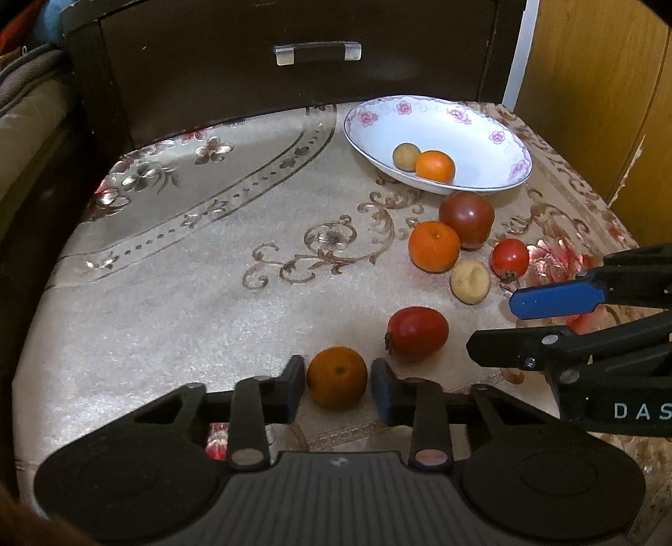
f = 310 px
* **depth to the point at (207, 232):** 0.227 meters
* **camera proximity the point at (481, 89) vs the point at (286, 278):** the point at (286, 278)
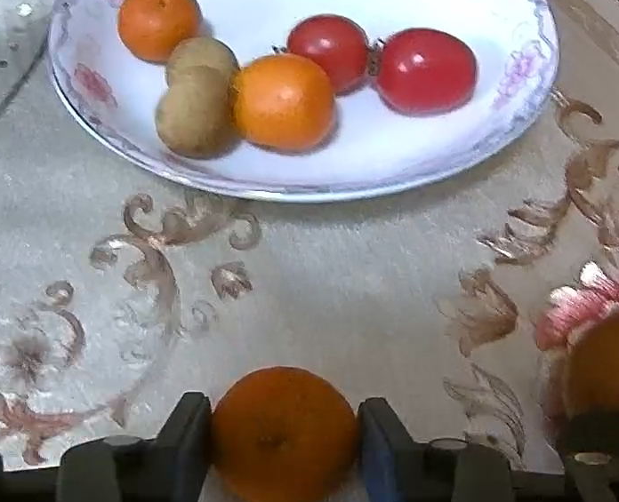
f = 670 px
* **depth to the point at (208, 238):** 0.208 meters
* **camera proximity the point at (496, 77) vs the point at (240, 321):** the point at (240, 321)
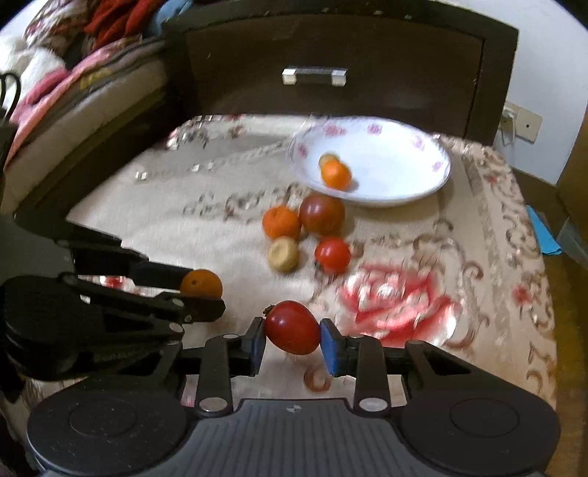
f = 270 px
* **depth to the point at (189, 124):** 0.438 meters
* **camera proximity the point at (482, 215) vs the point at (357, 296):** the point at (357, 296)
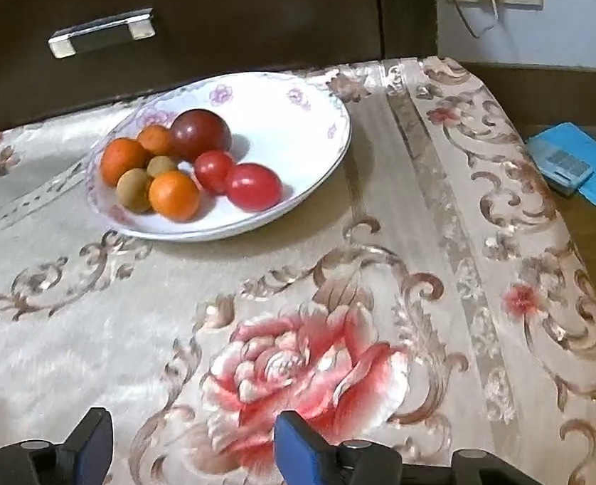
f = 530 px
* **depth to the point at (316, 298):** 0.284 meters
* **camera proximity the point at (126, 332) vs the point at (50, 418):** the point at (50, 418)
